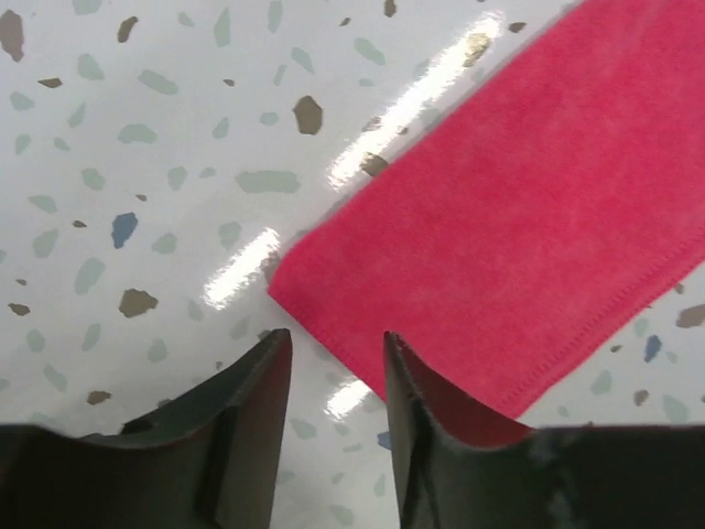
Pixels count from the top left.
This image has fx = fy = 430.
> Based on this wrist cam shot, is the sharply focused pink-red towel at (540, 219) left of where the TCP is now? True or false?
false
> If we only count the gripper's forward direction, how far is the sharply focused pink-red towel from the fingertips (meters)? A rough figure will do. Number only.
0.09
